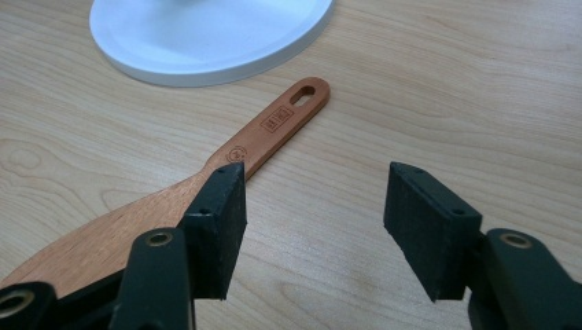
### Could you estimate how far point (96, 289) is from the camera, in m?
About 0.062 meters from the camera.

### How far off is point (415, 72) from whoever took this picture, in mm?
Approximately 203 millimeters.

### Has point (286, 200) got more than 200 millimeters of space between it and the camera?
Nope.

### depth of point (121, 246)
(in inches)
5.8 inches from the camera.

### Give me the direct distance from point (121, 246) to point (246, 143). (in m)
Somewhere around 0.083 meters.

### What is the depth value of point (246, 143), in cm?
The depth is 17.2 centimeters.

